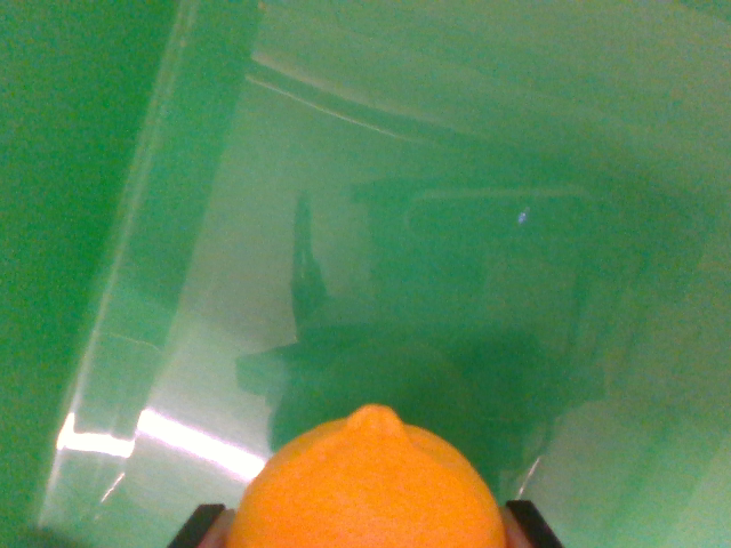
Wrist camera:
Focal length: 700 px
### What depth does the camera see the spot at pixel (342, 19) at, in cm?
16.4 centimeters

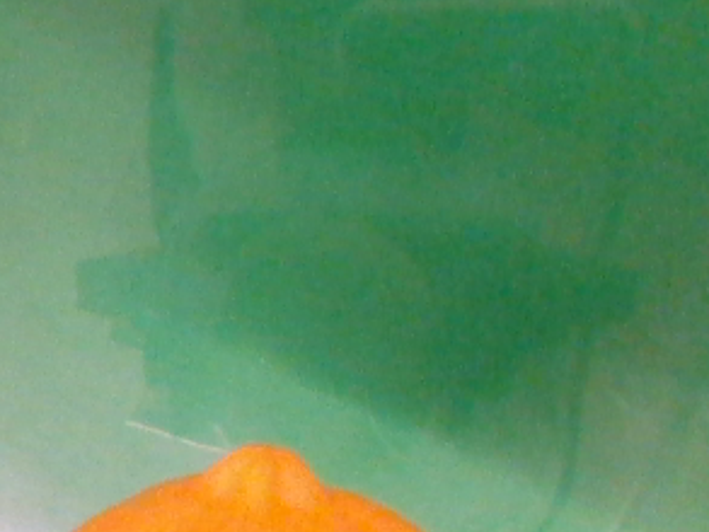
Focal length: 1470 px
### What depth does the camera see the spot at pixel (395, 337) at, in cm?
22.9 centimeters

